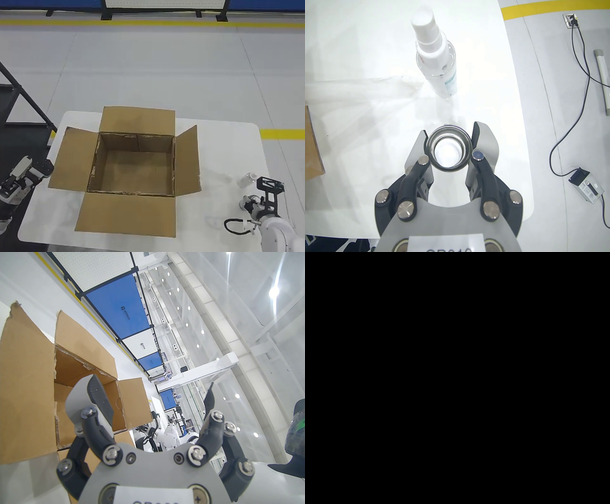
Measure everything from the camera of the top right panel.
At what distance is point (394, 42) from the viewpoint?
0.204 meters

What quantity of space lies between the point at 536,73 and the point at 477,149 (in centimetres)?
95.5

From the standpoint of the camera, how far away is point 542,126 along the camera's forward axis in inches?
30.40

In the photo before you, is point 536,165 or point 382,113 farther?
point 536,165

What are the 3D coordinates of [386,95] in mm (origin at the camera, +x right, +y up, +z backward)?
(-126, 55, -211)

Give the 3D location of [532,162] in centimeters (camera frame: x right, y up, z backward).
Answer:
(54.8, -26.0, -78.4)

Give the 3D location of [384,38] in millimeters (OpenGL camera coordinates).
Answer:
(-131, 161, -204)

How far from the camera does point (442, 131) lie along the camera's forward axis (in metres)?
0.105

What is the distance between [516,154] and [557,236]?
125.7cm

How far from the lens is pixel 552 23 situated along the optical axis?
75.7 cm

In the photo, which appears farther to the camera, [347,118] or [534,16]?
[534,16]

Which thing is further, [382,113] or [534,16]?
[534,16]

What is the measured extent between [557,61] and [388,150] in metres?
1.138

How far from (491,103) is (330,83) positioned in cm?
31.7

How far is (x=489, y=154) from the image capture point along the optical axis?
8.9 cm

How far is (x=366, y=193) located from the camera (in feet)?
0.733

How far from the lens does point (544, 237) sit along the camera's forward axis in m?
0.809

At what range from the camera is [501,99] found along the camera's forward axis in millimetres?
200

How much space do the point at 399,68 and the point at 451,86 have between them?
11.9 cm

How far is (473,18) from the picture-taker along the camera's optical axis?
196 millimetres

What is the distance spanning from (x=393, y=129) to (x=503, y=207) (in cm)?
20.9
